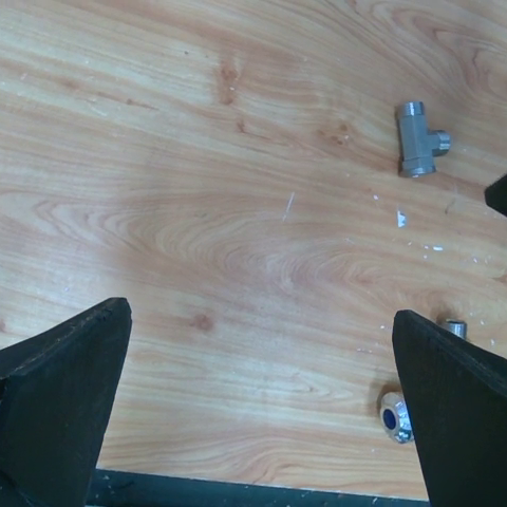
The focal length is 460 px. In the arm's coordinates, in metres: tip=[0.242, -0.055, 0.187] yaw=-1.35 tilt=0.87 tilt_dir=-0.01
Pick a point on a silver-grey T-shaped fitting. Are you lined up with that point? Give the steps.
Silver-grey T-shaped fitting: pixel (424, 143)
Going straight down, the gripper lands at: (196, 274)
Gap right in the picture ≈ 0.164 m
Gap up in the picture ≈ 0.099 m
Picture right, in the arm's axes = (cos(yaw), sin(yaw)) = (cos(-1.35), sin(-1.35)) = (0.219, -0.976)
Picture up, in the arm's axes = (-sin(yaw), cos(yaw)) = (0.976, 0.219)
Move = gap right × picture right + gap up × picture up = 0.164 × (0.219, -0.976) + 0.099 × (0.976, 0.219) = (0.133, -0.138) m
Target = tip + move = (0.242, -0.055) + (0.133, -0.138) = (0.375, -0.193) m
Distance to move = √(0.133² + (-0.138)²) = 0.192 m
Lined up (within 0.02 m)? 0.192 ≥ 0.02, so no
